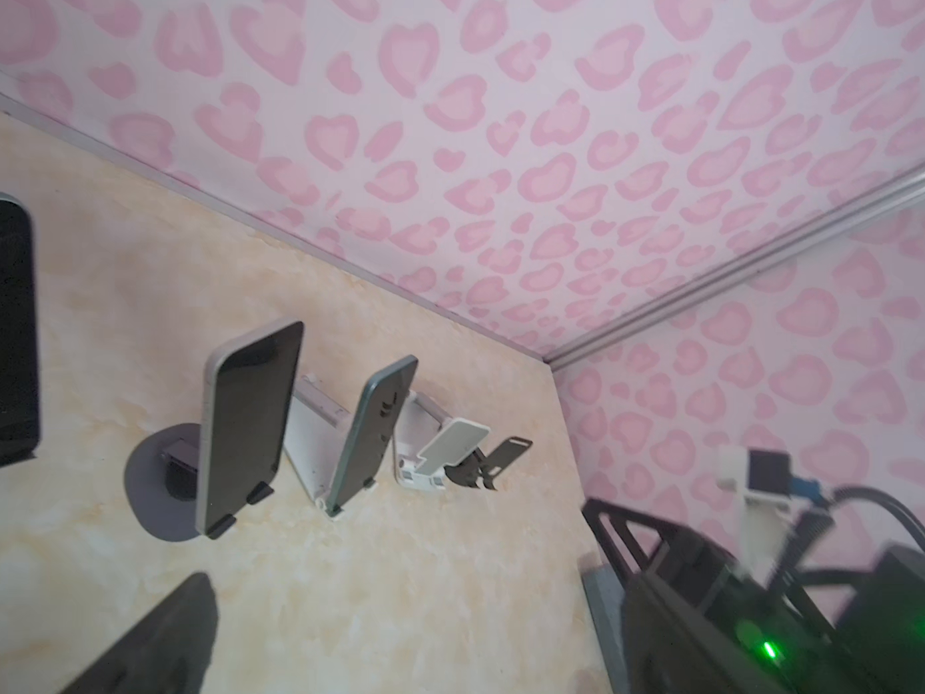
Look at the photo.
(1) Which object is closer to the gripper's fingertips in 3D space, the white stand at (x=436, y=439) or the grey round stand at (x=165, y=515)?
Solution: The grey round stand
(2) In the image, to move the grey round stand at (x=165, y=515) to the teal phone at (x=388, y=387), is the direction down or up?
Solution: Up
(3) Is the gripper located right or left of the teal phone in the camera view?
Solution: Right
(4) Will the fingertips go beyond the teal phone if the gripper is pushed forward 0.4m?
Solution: Yes
